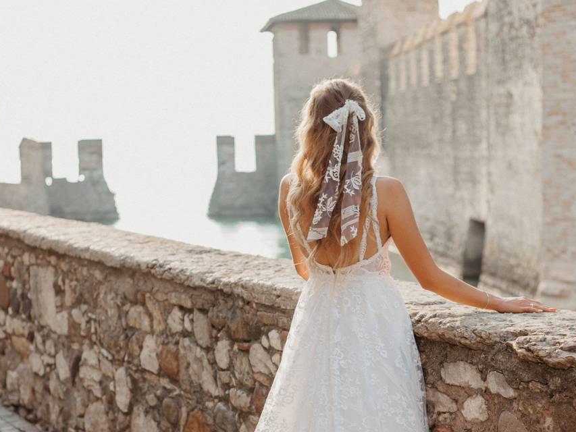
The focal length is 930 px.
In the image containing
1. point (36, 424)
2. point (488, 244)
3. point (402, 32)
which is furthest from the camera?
point (402, 32)

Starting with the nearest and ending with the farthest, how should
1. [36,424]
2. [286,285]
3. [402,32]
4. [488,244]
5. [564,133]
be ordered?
[286,285] → [36,424] → [564,133] → [488,244] → [402,32]

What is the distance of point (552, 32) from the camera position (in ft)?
36.7

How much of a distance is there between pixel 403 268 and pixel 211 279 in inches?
639

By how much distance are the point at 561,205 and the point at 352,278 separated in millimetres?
9765

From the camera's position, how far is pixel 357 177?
229 cm

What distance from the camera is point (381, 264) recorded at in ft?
7.88

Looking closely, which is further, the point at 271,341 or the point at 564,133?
the point at 564,133

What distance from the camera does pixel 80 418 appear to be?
12.9 feet

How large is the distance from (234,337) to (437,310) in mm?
835

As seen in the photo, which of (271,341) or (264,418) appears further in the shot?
(271,341)

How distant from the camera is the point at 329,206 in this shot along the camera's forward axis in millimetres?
2298

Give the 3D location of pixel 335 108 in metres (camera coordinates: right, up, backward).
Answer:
(0.12, 0.27, -2.34)

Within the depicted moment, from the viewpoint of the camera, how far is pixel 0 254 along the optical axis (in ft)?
15.6

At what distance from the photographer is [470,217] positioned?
16422mm

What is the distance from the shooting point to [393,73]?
20.5 meters

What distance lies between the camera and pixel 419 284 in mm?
2772

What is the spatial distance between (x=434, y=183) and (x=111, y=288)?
15.1 m

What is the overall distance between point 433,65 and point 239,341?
15.4 m

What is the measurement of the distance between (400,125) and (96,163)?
51.5 ft

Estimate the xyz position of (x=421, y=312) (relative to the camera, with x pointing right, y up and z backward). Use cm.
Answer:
(34, -25, -240)

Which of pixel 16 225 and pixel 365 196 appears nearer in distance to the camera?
pixel 365 196

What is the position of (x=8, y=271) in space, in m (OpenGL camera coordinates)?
(-1.39, -0.27, -4.64)
